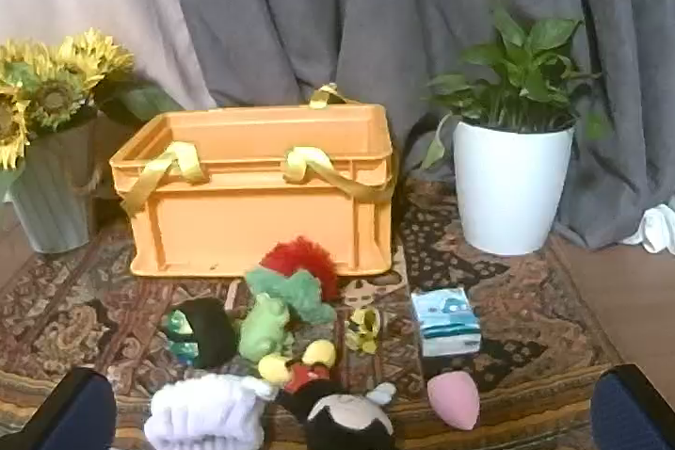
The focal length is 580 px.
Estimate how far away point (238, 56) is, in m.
0.732
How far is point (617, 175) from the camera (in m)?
0.629
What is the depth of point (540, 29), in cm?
60.7
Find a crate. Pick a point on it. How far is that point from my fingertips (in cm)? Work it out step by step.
Where the fingertips would meet: pixel (358, 359), depth ≈ 12.9 cm
Crate: pixel (260, 194), depth ≈ 58.2 cm
Ahead = object depth − fingertip depth = 58.2 − 12.9 = 45.3 cm
Right of the fingertips ≈ -9.5 cm
Down from the fingertips ≈ -4.1 cm
Straight-line distance = √(ahead² + right² + down²) = √(45.3² + (-9.5)² + (-4.1)²) = 46.5 cm
